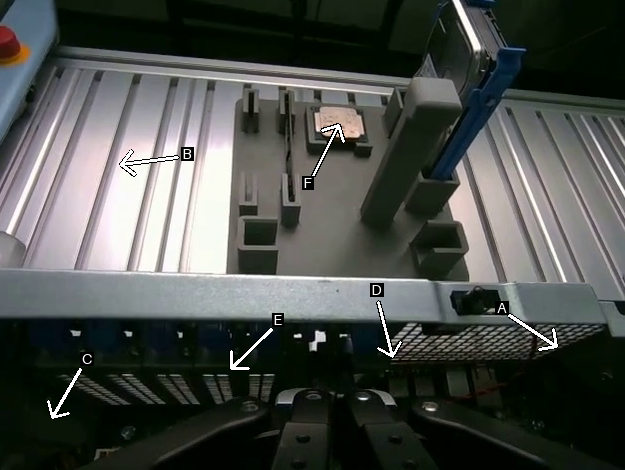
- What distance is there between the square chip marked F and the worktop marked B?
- 8.6 inches
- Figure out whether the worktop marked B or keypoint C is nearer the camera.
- keypoint C
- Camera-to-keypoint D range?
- 8.9 inches
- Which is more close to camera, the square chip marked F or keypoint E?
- keypoint E
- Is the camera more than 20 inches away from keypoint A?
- no
